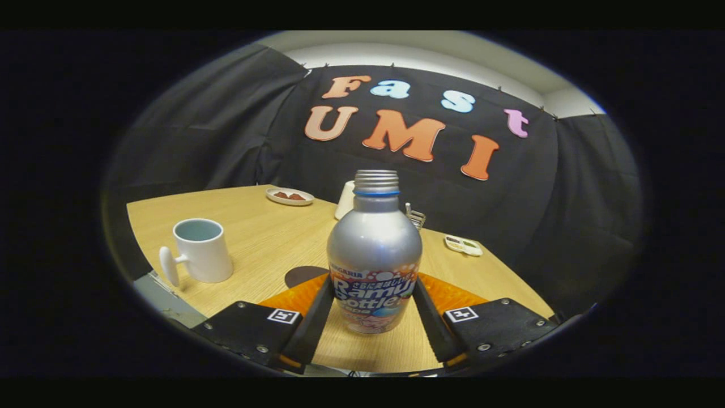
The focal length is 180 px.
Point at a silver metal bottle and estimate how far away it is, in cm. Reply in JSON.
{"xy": [374, 249], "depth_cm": 10.2}
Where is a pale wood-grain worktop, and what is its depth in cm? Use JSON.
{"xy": [265, 237], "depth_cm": 36.7}
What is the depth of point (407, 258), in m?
0.106
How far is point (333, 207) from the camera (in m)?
0.833
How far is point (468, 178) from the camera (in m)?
0.787
